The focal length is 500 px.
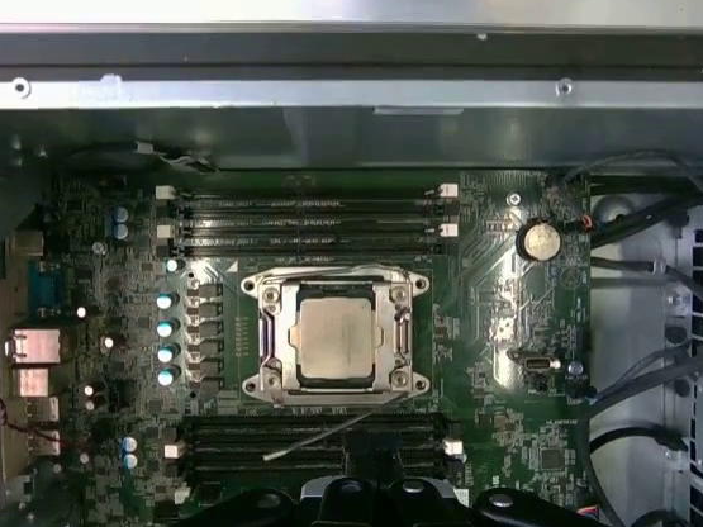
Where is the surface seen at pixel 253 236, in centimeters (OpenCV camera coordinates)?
(-5.3, -1.5, 27.2)

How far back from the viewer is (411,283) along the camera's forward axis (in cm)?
27.4

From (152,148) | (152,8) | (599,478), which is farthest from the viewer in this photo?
(599,478)

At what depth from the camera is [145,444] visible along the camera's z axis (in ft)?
0.898

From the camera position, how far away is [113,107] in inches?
4.90

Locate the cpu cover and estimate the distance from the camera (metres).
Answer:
[269,341], 0.271 metres

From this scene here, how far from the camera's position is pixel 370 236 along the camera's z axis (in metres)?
0.275

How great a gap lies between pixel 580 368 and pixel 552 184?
103 millimetres

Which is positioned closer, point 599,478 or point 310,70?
point 310,70

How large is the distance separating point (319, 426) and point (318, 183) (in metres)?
0.133

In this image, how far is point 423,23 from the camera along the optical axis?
0.125 m

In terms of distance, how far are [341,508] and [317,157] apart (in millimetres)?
174

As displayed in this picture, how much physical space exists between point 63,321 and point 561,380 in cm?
27.2

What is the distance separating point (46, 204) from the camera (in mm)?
265

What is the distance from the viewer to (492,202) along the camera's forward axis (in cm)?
27.9

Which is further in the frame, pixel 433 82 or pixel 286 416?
pixel 286 416

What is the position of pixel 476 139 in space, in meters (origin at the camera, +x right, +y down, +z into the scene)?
(0.052, -0.052, 0.211)

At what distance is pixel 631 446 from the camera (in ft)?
0.982
